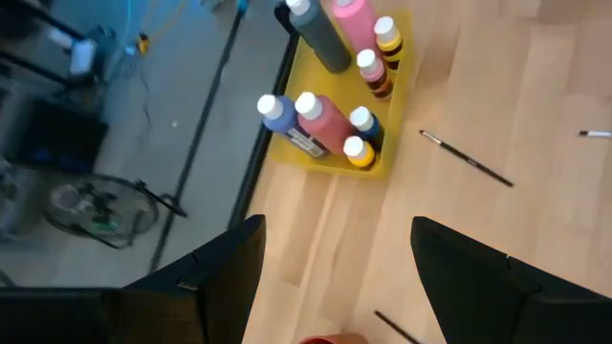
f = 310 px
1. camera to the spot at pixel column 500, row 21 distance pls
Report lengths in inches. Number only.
17.6
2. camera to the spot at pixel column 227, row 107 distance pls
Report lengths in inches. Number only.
76.1
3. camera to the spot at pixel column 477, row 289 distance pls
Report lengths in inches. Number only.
2.8
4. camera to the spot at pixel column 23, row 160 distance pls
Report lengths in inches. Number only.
83.3
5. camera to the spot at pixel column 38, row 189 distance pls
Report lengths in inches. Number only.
103.7
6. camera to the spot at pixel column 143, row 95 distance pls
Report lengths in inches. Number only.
94.5
